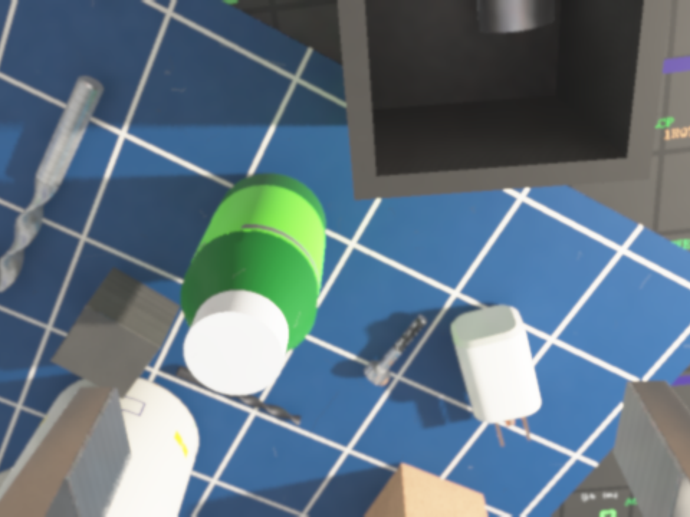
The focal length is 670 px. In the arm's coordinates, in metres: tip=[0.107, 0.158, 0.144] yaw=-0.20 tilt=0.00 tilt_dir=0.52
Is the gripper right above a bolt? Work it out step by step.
Bolt: at (381, 368)
Spot straight below the gripper: (363, 127)
Gap right in the image: about 0.007 m
Gap up in the image: about -0.113 m
Image right, in the arm's axes = (cos(yaw), sin(yaw)) = (cos(-0.20), sin(-0.20)) = (0.980, -0.199)
Image up, in the arm's axes = (-sin(yaw), cos(yaw)) = (0.199, 0.980)
Move = gap right * image right + gap up * image up = 0.007 * (0.980, -0.199) + (-0.113) * (0.199, 0.980) = (-0.016, -0.112) m
Goal = tip + move = (0.107, 0.158) + (-0.016, -0.112) = (0.091, 0.046) m
Length of the move = sqrt((-0.016)^2 + (-0.112)^2) = 0.113 m
Lined up (within 0.02 m)? 0.113 >= 0.02, so no
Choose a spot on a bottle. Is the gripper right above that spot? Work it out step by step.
Bottle: at (253, 283)
Spot straight below the gripper: (363, 127)
Gap right in the image: about -0.035 m
Gap up in the image: about -0.027 m
Image right, in the arm's axes = (cos(yaw), sin(yaw)) = (cos(-0.20), sin(-0.20)) = (0.980, -0.199)
Image up, in the arm's axes = (-sin(yaw), cos(yaw)) = (0.199, 0.980)
Move = gap right * image right + gap up * image up = -0.035 * (0.980, -0.199) + (-0.027) * (0.199, 0.980) = (-0.040, -0.019) m
Goal = tip + move = (0.107, 0.158) + (-0.040, -0.019) = (0.067, 0.139) m
Length of the move = sqrt((-0.040)^2 + (-0.019)^2) = 0.044 m
Lined up (within 0.02 m)? 0.044 >= 0.02, so no
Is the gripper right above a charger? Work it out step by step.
Charger: at (496, 365)
Spot straight below the gripper: (363, 127)
Gap right in the image: about 0.056 m
Gap up in the image: about -0.099 m
Image right, in the arm's axes = (cos(yaw), sin(yaw)) = (cos(-0.20), sin(-0.20)) = (0.980, -0.199)
Image up, in the arm's axes = (-sin(yaw), cos(yaw)) = (0.199, 0.980)
Move = gap right * image right + gap up * image up = 0.056 * (0.980, -0.199) + (-0.099) * (0.199, 0.980) = (0.035, -0.108) m
Goal = tip + move = (0.107, 0.158) + (0.035, -0.108) = (0.142, 0.050) m
Length of the move = sqrt(0.035^2 + (-0.108)^2) = 0.114 m
Lined up (within 0.02 m)? 0.114 >= 0.02, so no
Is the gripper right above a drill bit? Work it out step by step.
Drill bit: at (51, 174)
Spot straight below the gripper: (363, 127)
Gap right in the image: about -0.127 m
Gap up in the image: about -0.014 m
Image right, in the arm's axes = (cos(yaw), sin(yaw)) = (cos(-0.20), sin(-0.20)) = (0.980, -0.199)
Image up, in the arm's axes = (-sin(yaw), cos(yaw)) = (0.199, 0.980)
Move = gap right * image right + gap up * image up = -0.127 * (0.980, -0.199) + (-0.014) * (0.199, 0.980) = (-0.127, 0.012) m
Goal = tip + move = (0.107, 0.158) + (-0.127, 0.012) = (-0.020, 0.170) m
Length of the move = sqrt((-0.127)^2 + 0.012^2) = 0.128 m
Lined up (within 0.02 m)? 0.128 >= 0.02, so no
